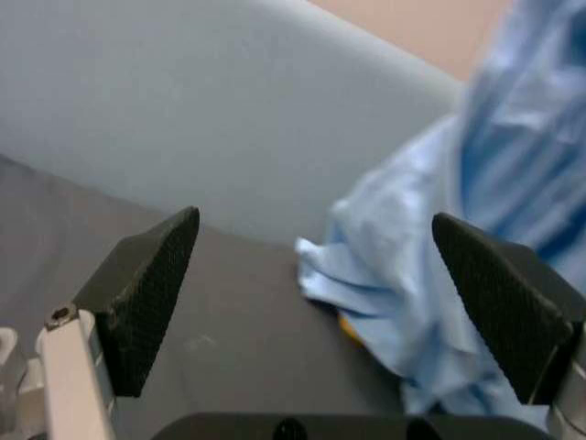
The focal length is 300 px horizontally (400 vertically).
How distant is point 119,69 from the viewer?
53.3 cm

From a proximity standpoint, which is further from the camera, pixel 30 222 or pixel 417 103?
pixel 417 103

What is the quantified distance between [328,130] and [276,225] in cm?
19.1

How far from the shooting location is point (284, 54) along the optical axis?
56.6 centimetres

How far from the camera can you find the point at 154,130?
571mm

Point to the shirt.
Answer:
(439,276)

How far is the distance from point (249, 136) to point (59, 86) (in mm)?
344

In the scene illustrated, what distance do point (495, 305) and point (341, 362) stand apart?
358mm

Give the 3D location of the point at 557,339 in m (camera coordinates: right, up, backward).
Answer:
(0.065, -0.022, -0.072)

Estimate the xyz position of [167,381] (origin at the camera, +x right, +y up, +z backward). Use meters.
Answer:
(-0.129, -0.124, -0.306)

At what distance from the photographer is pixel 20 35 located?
1.638 feet

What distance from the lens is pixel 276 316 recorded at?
1.486ft

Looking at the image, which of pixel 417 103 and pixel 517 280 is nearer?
pixel 517 280

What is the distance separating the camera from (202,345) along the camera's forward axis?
36.0 cm

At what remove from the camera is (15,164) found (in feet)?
1.66

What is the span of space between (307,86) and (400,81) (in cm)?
19.9

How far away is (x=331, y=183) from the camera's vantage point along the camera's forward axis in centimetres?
65.5

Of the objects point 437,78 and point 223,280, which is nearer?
point 223,280
